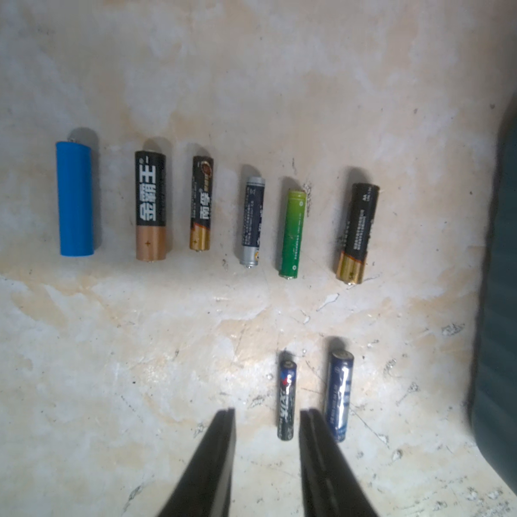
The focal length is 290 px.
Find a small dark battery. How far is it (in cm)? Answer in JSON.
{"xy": [286, 398], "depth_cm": 16.2}
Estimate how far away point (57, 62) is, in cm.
13.5
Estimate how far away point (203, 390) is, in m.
0.165
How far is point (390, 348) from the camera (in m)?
0.173
